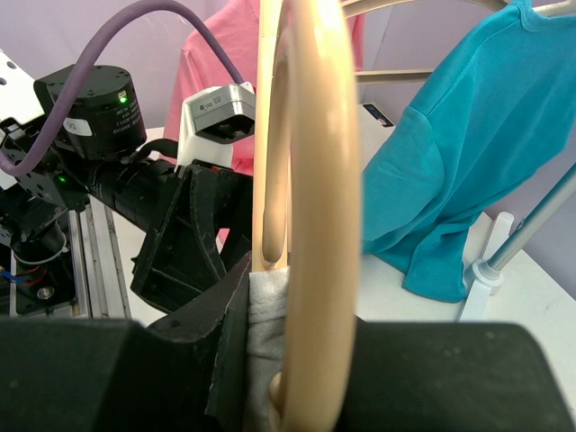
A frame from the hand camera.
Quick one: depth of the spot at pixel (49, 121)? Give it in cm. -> 23.6cm
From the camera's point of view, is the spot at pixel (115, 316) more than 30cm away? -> yes
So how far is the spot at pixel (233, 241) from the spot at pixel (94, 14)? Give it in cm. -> 55.8cm
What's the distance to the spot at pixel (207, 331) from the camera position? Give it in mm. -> 68mm
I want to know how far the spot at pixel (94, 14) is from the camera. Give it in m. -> 0.599m
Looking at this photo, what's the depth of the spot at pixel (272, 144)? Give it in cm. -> 11.1cm
